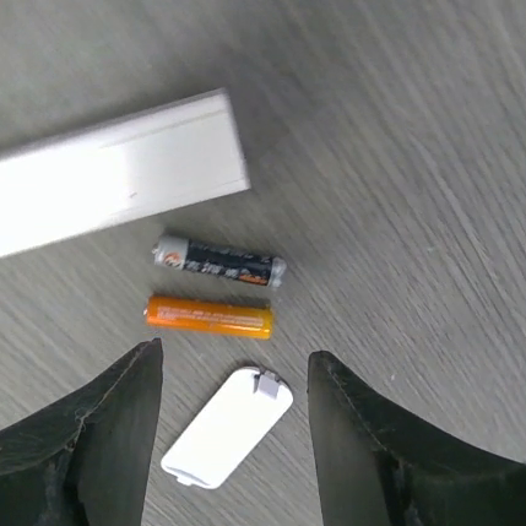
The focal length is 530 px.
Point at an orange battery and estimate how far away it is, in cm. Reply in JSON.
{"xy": [173, 313], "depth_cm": 17.9}
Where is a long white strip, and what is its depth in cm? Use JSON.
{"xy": [151, 164], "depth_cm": 13.6}
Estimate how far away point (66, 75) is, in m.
0.15
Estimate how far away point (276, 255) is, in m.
0.18
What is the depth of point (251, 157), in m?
0.17
